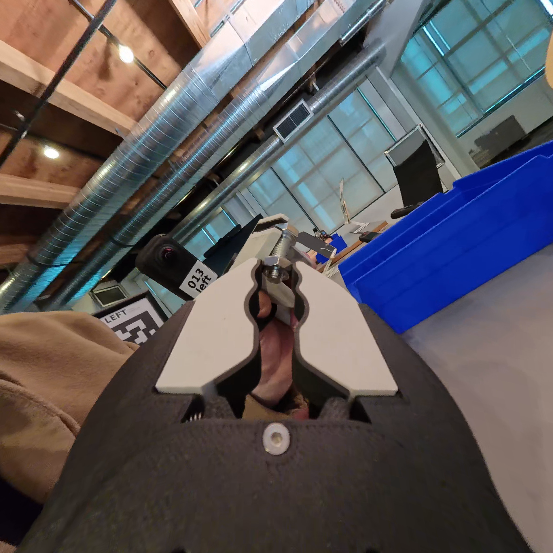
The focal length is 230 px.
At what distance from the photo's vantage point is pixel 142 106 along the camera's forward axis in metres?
2.846

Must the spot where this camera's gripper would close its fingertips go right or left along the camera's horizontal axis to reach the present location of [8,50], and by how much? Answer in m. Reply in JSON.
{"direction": "left", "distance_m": 1.953}

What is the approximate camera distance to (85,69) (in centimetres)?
217.9

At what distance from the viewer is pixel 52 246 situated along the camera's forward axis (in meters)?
3.014

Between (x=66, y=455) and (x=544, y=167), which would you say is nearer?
(x=66, y=455)

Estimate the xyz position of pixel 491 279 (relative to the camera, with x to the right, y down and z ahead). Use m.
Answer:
(0.277, 0.004, 0.299)

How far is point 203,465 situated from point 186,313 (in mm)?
52

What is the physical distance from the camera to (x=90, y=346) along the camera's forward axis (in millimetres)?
291

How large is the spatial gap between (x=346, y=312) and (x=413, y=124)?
5633mm

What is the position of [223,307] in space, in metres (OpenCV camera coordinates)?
(-0.021, 0.012, 0.092)

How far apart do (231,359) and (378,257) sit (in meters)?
0.483

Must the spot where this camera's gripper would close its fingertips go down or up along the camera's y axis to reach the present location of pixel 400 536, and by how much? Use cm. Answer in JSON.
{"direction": "down", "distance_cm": 5.1}

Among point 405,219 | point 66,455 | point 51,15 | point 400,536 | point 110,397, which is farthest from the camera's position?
point 51,15

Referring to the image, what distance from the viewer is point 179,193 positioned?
356.4cm

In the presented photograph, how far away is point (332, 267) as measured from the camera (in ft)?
5.737

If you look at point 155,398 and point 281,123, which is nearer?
point 155,398

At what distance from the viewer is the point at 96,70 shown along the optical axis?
224.1 centimetres

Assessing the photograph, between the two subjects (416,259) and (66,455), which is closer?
(66,455)

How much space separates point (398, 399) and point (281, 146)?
5008mm

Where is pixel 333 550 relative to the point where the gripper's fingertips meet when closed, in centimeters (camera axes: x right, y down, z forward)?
(0.9, 5.1, -10.8)

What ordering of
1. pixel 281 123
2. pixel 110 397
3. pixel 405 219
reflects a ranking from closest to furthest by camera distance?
pixel 110 397 < pixel 405 219 < pixel 281 123

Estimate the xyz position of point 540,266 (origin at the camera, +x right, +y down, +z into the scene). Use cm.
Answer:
(30.0, -1.1, 26.3)

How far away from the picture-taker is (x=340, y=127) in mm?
4768

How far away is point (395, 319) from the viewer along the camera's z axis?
12.62 inches

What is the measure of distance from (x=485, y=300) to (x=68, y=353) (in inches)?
19.35

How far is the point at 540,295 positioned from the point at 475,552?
0.302 m

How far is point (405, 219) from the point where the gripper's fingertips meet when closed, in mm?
439
